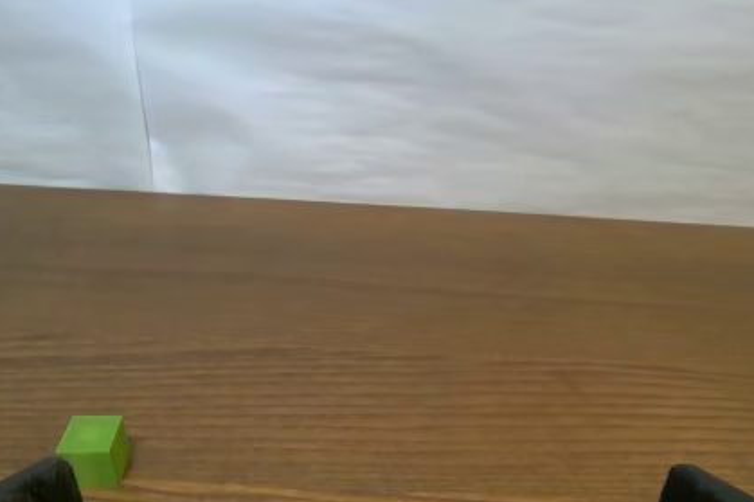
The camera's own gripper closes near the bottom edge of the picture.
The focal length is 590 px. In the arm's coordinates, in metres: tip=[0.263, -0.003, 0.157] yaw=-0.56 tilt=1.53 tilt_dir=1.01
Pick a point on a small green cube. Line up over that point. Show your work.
Small green cube: pixel (94, 443)
Going straight down, the gripper lands: below the picture
Offset right in the picture ≈ -0.132 m
Offset up in the picture ≈ 0.147 m
Picture right, in the arm's axes = (cos(yaw), sin(yaw)) = (cos(-0.56), sin(-0.56)) = (0.847, -0.531)
Picture up, in the arm's axes = (-sin(yaw), cos(yaw)) = (0.531, 0.847)
Move = offset right * picture right + offset up * picture up = -0.132 * (0.847, -0.531) + 0.147 * (0.531, 0.847) = (-0.034, 0.195) m
Target = tip + move = (0.263, -0.003) + (-0.034, 0.195) = (0.229, 0.192) m
Length of the move = sqrt((-0.034)^2 + 0.195^2) = 0.198 m
Lined up to begin with (within 0.02 m)? 0.198 >= 0.02, so no
